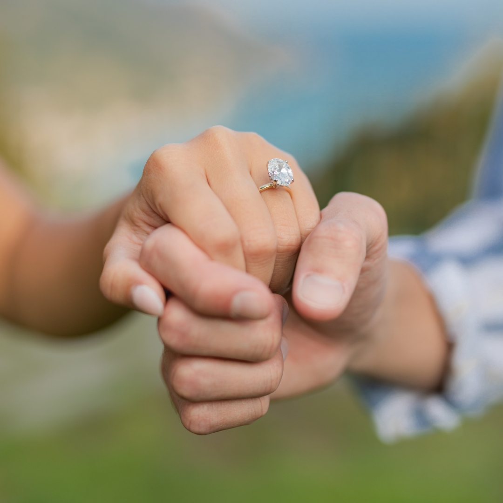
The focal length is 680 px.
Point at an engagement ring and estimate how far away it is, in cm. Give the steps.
Position in the image: (278, 174)
Edges: (261, 192), (287, 160)
Size in pixels = sqrt((287 - 261)^2 + (192 - 160)^2) = 41 px
Real size ≈ 1.7 cm
Distance from the camera = focal length * real size / size in pixels = 680 * 1.7 / 41 = 28.2 cm
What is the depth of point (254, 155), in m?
0.298
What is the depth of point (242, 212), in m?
0.270
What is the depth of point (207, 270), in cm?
25.2
